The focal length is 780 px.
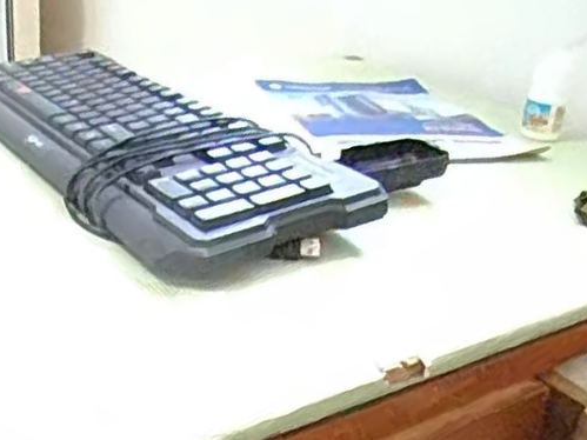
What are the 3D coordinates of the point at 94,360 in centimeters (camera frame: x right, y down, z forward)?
(-17.8, 12.6, 69.1)

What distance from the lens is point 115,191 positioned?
0.49 meters

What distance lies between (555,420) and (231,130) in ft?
0.98

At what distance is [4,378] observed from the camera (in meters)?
0.67

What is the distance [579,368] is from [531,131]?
0.30 m

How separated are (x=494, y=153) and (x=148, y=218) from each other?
418 mm

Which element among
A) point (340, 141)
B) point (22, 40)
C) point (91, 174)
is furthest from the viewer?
point (22, 40)

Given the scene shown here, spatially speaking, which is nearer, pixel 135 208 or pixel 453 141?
pixel 135 208

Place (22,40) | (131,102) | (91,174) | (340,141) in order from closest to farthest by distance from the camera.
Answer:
(91,174), (131,102), (340,141), (22,40)

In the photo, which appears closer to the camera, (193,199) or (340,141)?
(193,199)

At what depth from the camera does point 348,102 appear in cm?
85.3

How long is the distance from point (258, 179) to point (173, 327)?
0.26 m

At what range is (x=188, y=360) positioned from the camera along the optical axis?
2.299ft

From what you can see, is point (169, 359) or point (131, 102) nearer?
point (131, 102)

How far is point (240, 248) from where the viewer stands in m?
0.44

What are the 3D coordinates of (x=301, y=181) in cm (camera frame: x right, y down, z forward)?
(0.5, -2.4, 49.1)

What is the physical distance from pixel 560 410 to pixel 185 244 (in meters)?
0.27

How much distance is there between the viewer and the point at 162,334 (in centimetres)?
69.8

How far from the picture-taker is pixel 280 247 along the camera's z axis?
1.518ft

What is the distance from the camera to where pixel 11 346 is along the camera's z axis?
67.6cm

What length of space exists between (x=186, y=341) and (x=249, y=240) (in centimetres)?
28.1

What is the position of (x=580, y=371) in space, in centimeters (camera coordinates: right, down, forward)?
(20.4, 10.7, 56.0)

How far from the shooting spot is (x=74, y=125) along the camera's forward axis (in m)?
0.59
